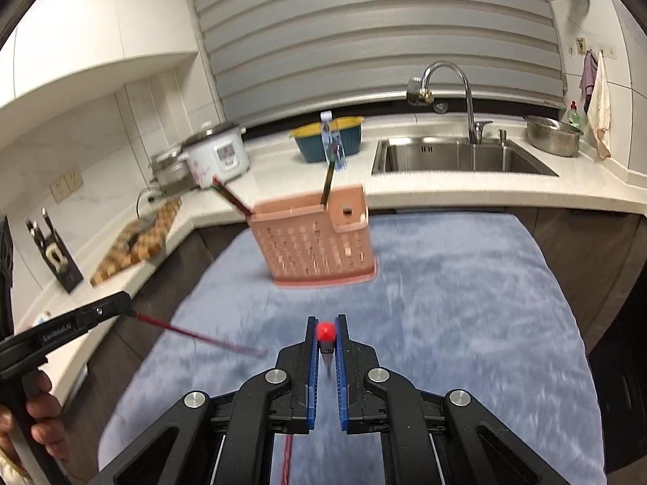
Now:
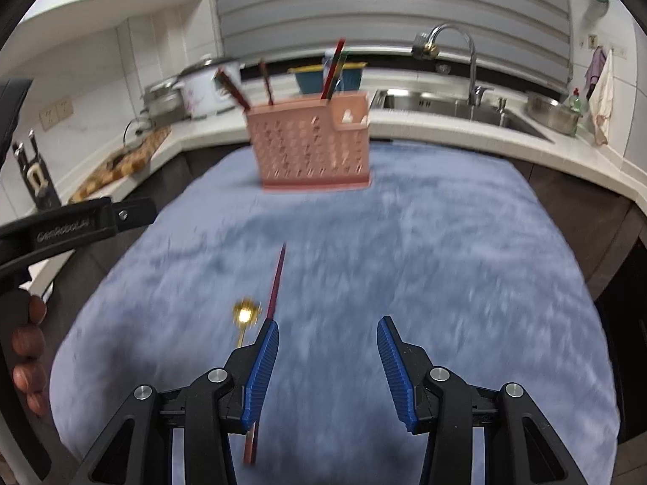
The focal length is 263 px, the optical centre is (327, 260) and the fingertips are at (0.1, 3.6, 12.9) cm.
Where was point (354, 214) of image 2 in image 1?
[360, 313]
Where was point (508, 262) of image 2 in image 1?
[504, 352]
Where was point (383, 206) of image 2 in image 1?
[387, 302]
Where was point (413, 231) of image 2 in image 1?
[415, 331]
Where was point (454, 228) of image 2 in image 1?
[454, 321]
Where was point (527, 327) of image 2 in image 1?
[514, 417]
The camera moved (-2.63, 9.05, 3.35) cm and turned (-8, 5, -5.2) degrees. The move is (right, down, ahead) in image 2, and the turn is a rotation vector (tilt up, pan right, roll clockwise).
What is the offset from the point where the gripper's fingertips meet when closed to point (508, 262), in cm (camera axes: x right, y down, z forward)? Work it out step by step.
Match in image 1: (504, 352)
Lens distortion: too large to triangulate
Estimated depth ~ 25.4 cm
Right of the camera ~ 21.2 cm
Down from the camera ~ 0.3 cm
Offset = (right, down, depth) - fingertips = (21.2, 0.3, 25.4) - (0.1, 3.6, 12.9) = (21.1, -3.3, 12.5) cm
Between the fingers? no
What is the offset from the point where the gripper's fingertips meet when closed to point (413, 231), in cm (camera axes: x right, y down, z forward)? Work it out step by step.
Match in image 1: (415, 331)
Lens distortion: too large to triangulate
Estimated depth ~ 30.7 cm
Right of the camera ~ 10.5 cm
Down from the camera ~ -3.5 cm
Offset = (right, down, depth) - fingertips = (10.5, -3.5, 30.7) - (0.1, 3.6, 12.9) = (10.4, -7.1, 17.8) cm
Between the fingers? no
